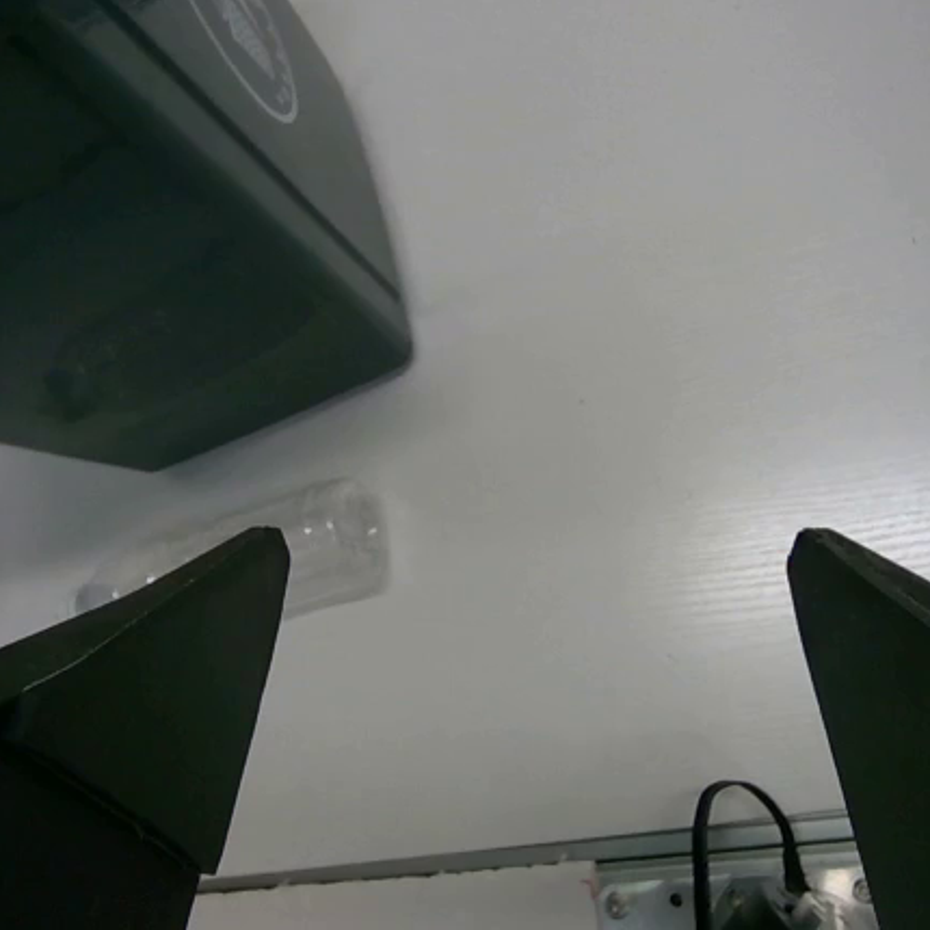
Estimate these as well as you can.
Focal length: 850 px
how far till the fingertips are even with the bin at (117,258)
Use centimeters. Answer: Approx. 18.8 centimeters.
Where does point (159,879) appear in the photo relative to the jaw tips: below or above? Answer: Below.
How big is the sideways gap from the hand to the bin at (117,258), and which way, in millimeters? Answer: Left 166 millimeters.
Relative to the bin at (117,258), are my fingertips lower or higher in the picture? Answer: Lower.
